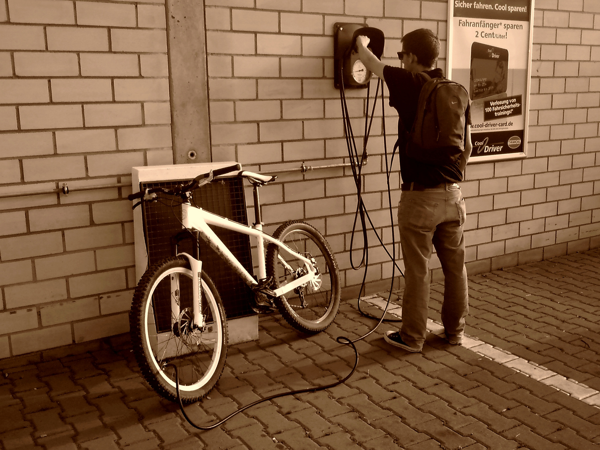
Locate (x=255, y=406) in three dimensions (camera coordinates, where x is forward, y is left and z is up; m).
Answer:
(3.42, 0.26, -1.05)

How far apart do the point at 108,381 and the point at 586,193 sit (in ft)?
18.5

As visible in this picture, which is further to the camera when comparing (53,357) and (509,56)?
(509,56)

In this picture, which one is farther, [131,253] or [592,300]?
[592,300]

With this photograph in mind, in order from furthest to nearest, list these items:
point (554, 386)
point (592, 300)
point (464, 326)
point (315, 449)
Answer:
point (592, 300) > point (464, 326) > point (554, 386) > point (315, 449)

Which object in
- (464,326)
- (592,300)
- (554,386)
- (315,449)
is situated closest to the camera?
(315,449)

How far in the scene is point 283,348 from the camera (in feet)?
13.9

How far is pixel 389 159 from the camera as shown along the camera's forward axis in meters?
5.36

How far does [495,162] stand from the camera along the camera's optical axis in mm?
6004

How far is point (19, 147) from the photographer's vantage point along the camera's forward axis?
150 inches

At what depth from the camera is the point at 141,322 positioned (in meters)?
3.25

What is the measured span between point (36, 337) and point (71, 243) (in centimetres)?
68

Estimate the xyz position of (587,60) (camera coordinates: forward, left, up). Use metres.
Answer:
(6.52, -3.18, 1.82)

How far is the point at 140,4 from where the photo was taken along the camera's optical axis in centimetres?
403

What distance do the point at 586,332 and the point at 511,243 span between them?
1869 mm

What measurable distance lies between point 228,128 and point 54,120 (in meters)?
1.23

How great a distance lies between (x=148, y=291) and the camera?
3.29 metres

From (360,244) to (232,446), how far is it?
8.55ft

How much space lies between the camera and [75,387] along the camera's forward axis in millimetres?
3701

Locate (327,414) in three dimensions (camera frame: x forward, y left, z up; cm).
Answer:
(332, -15, -107)

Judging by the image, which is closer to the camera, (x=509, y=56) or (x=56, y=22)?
(x=56, y=22)

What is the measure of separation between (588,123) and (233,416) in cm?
542

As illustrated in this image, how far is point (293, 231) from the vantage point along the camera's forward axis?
15.0 feet
